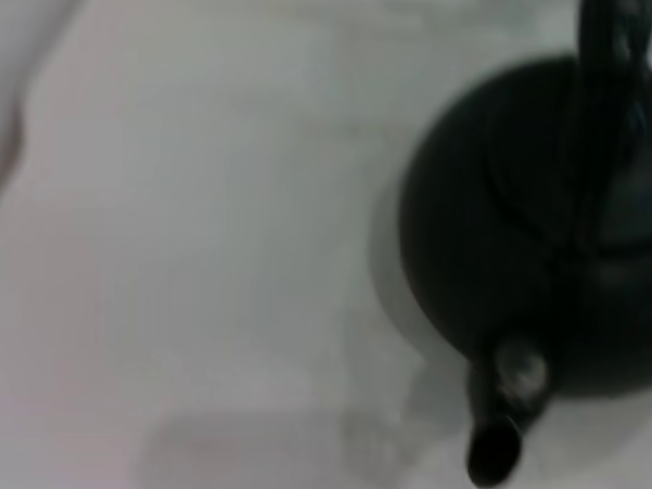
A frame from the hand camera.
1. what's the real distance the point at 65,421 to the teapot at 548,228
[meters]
They're about 0.208 meters apart.
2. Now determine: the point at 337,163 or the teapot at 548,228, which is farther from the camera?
The point at 337,163 is deeper.
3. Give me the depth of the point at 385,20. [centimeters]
That's 36.1 centimeters.
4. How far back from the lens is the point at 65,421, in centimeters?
Somewhere near 27.9 centimeters.
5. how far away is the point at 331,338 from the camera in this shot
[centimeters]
It's roughly 28.0 centimeters from the lens.
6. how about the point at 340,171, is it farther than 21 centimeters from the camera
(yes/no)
Yes
